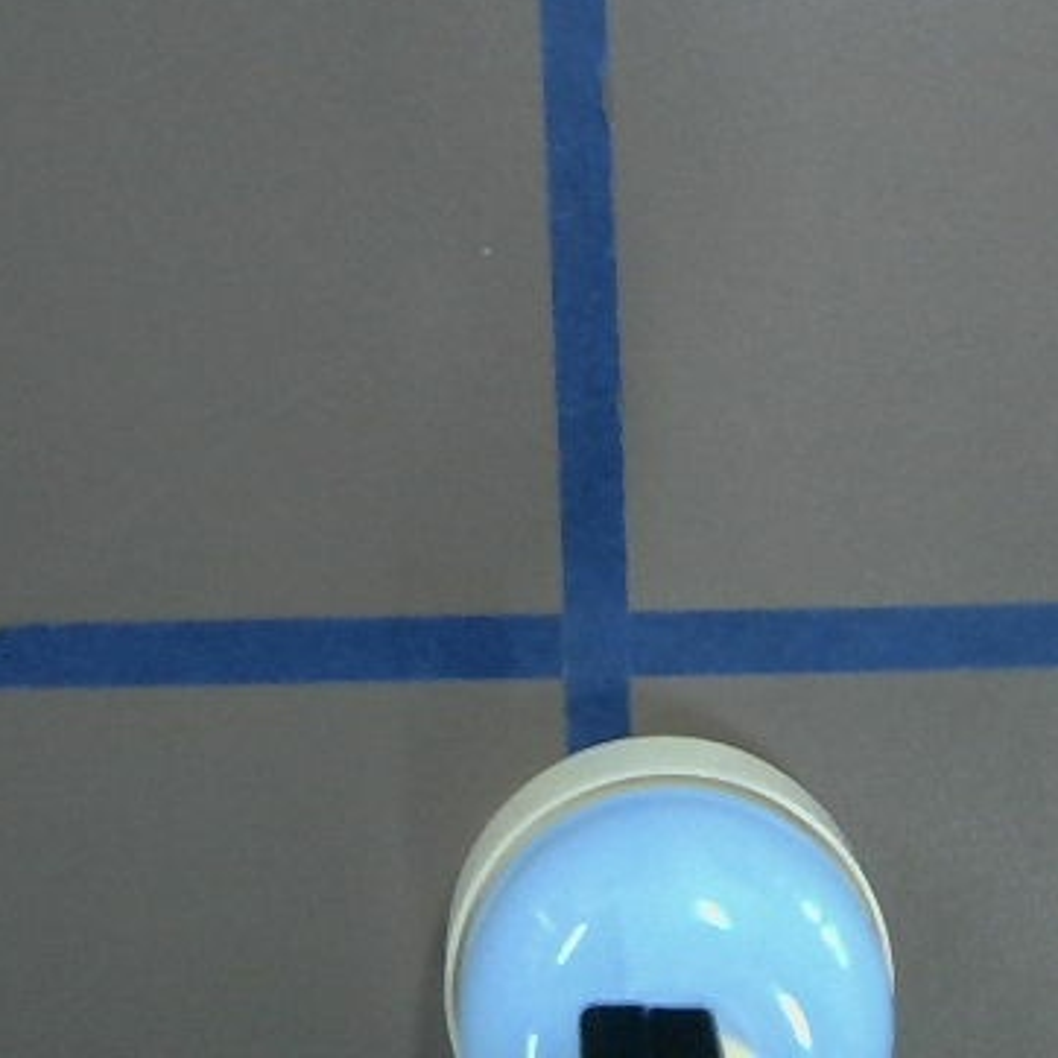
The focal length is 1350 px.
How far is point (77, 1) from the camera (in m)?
0.204
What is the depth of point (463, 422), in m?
0.205
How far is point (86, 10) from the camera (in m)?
0.204
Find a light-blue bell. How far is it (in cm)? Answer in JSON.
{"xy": [670, 922], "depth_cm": 17.1}
